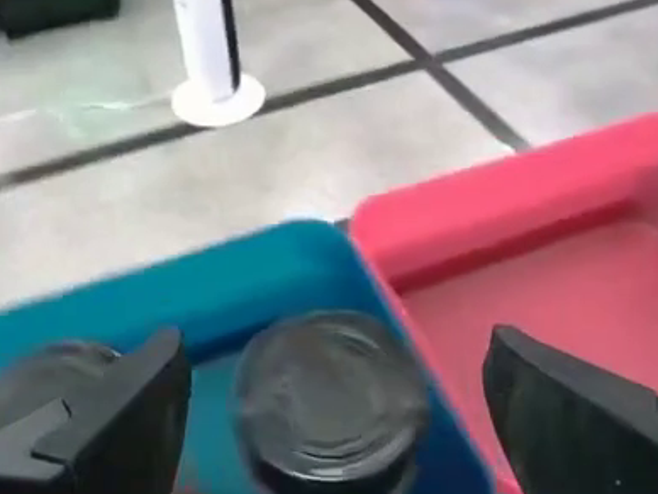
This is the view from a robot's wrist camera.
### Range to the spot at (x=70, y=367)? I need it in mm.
I'd say 128 mm.

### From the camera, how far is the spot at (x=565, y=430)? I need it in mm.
It's 81 mm away.

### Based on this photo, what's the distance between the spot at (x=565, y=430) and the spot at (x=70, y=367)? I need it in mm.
My estimate is 108 mm.

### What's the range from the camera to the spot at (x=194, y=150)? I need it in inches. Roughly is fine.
I'd estimate 63 in.

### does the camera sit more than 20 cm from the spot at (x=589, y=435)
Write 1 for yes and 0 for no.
0

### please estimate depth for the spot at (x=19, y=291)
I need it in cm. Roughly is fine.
It's roughly 123 cm from the lens.

